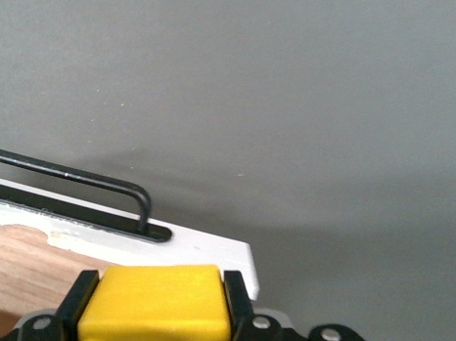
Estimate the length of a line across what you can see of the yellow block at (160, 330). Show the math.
Real size ≈ 4.8 cm
Endpoints: (78, 330), (229, 330)
Apparent size = 229 − 78 = 151 px
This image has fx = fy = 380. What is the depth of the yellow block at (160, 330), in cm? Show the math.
Depth = focal length × real size / apparent size = 380 × 4.8 / 151 = 12.1 cm
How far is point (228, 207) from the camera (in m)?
0.43
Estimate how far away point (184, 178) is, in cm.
42.7
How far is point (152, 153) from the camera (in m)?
0.43
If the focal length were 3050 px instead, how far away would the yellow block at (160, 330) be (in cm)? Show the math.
Depth = focal length × real size / apparent size = 3050 × 4.8 / 151 = 97.0 cm
